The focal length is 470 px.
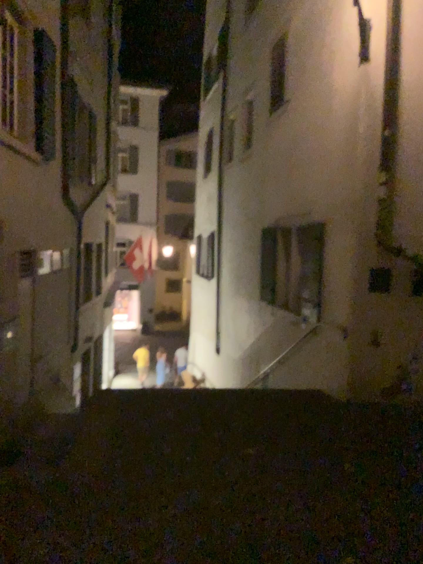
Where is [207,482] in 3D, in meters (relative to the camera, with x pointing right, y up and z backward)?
(-0.03, -1.50, -3.43)

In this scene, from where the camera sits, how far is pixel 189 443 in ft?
13.5

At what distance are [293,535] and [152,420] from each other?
2.13m

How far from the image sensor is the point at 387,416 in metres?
4.89

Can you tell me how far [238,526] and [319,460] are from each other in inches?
47.0

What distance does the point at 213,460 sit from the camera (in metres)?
3.79

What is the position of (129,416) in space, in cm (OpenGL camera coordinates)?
(-83, -144, -484)

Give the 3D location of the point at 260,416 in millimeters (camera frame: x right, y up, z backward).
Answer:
(508, -1448, -4867)

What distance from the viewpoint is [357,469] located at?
12.2 feet

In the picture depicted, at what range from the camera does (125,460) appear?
12.3 feet

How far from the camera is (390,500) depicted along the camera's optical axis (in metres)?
3.31

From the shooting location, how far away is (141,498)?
3189 millimetres

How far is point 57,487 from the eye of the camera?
329 centimetres

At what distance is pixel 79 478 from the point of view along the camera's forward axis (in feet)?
11.3
